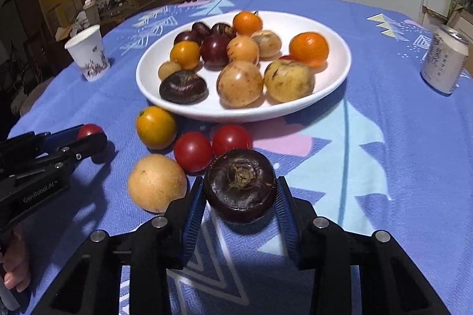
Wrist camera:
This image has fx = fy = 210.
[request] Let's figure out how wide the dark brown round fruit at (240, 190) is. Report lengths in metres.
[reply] 0.040
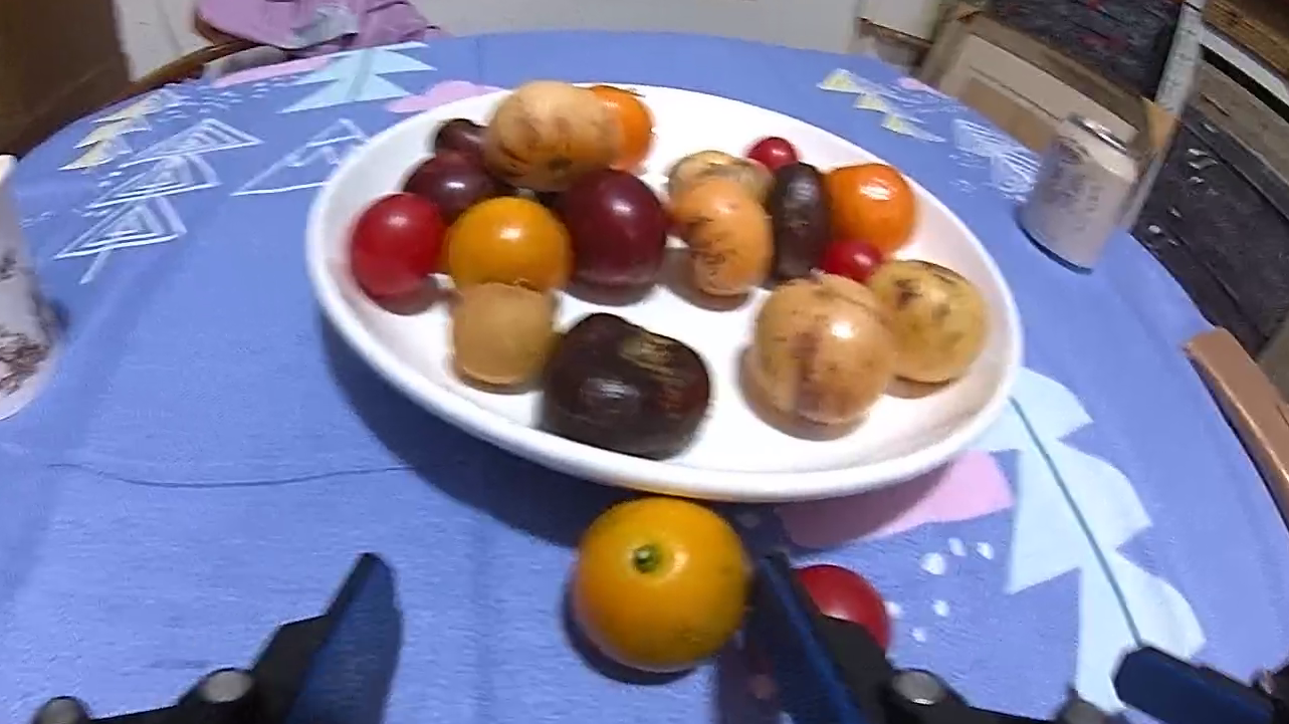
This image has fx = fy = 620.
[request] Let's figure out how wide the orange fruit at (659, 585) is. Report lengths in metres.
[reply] 0.035
